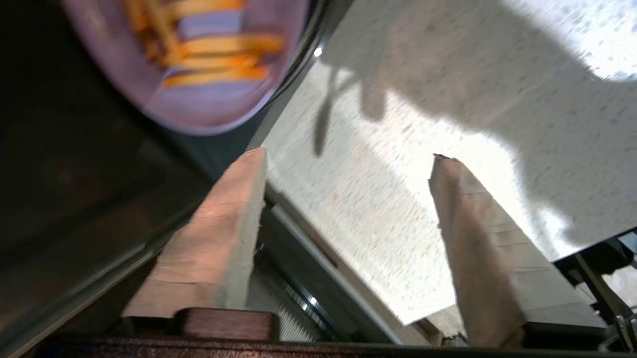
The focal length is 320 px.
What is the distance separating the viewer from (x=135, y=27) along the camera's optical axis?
0.767ft

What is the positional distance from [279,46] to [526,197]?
19.5cm

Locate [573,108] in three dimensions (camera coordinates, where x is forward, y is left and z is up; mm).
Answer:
(187, -150, 43)

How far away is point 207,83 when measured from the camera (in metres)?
0.225

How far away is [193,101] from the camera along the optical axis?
9.34 inches

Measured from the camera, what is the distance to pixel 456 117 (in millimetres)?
220

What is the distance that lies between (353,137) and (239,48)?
112mm

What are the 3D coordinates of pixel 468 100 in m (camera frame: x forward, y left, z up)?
(0.211, -0.098, 0.053)

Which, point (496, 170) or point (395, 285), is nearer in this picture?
point (496, 170)

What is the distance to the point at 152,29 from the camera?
22.5 centimetres

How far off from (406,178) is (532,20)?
0.433 feet

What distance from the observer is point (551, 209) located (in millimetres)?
220

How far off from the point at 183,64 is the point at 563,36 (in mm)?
234

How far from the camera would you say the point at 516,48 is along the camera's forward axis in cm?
18.5

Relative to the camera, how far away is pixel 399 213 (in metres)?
0.281

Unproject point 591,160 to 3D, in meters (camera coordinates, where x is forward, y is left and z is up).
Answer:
(0.196, -0.168, 0.012)

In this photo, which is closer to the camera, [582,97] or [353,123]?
[582,97]

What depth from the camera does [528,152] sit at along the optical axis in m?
0.210

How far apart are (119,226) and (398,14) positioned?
259mm

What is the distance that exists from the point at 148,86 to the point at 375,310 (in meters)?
0.310

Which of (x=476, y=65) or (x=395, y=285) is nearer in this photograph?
(x=476, y=65)
